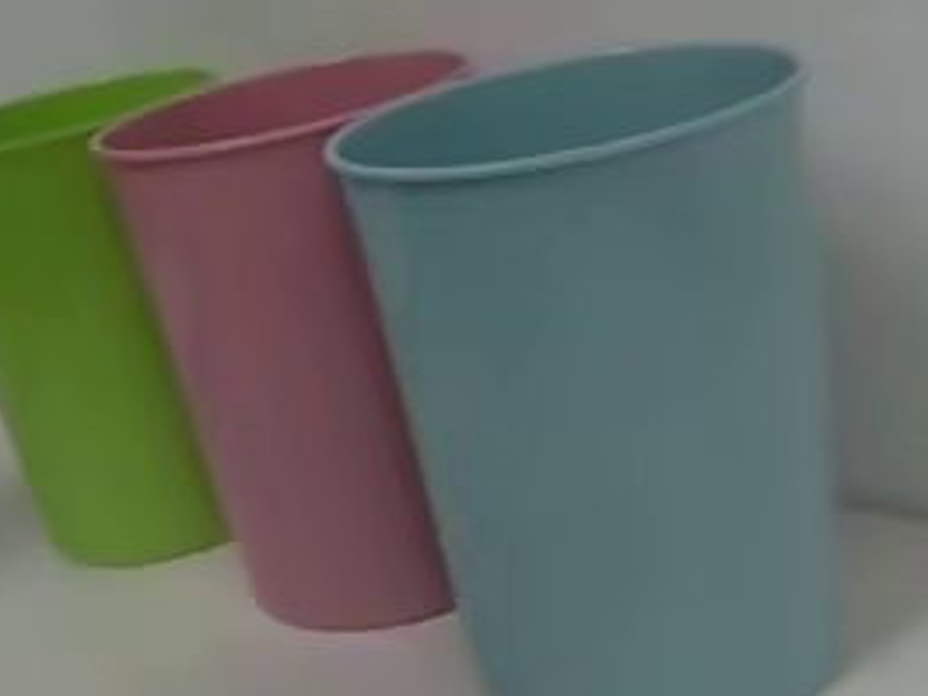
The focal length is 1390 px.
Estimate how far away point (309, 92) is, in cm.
66.3
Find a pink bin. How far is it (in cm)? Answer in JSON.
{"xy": [299, 344], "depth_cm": 54.3}
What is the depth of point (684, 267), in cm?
41.1
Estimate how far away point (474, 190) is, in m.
0.401
